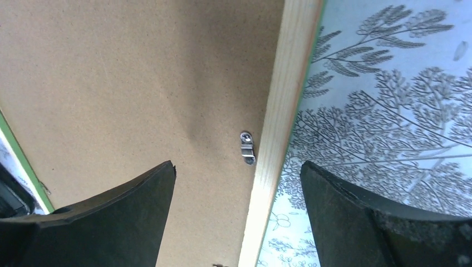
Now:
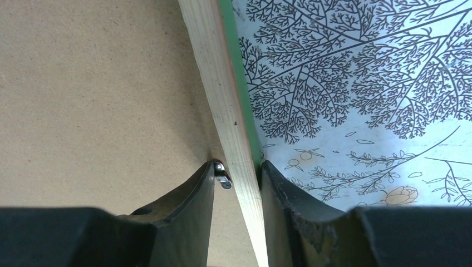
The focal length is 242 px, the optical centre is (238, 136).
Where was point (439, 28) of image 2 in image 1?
[423, 163]
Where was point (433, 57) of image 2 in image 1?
[421, 180]
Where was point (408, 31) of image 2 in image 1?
[401, 161]
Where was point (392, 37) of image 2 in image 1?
[389, 162]
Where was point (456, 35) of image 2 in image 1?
[436, 171]
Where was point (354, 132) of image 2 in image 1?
hidden
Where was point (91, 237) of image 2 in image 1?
on the gripper
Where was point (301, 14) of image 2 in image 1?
[323, 137]
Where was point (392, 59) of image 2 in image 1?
[389, 176]
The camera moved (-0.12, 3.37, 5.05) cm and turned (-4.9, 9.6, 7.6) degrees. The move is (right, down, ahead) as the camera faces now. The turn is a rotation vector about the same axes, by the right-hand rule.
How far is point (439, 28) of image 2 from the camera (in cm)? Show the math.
Match in image 1: (423, 163)
Lens distortion: small
With the camera's turn undone = (423, 163) rotated by (4.9, -9.6, -7.6) degrees = (366, 121)
Shift in y = 121 − 28 = 93 px
Pixels from centre = 121 − 136 = -15 px
Depth = (focal length × move down − pixels from centre × move ahead) / shift = (242 × 3.37 − (-15) × 5.05) / 93 = (815.54 − (-75.75)) / 93 = 891.29 / 93 = 9.6 cm
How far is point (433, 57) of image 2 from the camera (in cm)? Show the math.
Match in image 1: (421, 180)
Lens distortion: small
With the camera's turn undone = (421, 180) rotated by (4.9, -9.6, -7.6) degrees = (365, 136)
Shift in y = 136 − 57 = 79 px
Pixels from centre = 136 − 136 = 0 px
Depth = (focal length × move down − pixels from centre × move ahead) / shift = (242 × 3.37 − 0 × 5.05) / 79 = (815.54 − 0) / 79 = 815.54 / 79 = 10.3 cm
